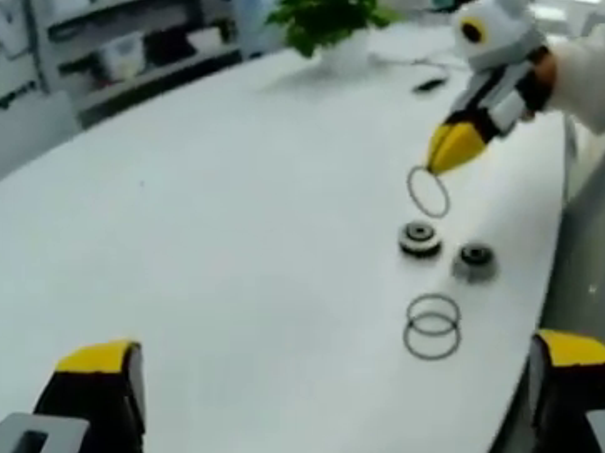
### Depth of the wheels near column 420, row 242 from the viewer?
32.0 centimetres

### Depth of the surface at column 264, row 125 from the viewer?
68.1 centimetres

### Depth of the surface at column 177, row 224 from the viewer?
44.4 centimetres

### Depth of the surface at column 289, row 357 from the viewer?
26.6 centimetres

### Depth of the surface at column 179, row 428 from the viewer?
22.3 centimetres

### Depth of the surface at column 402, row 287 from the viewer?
30.3 centimetres

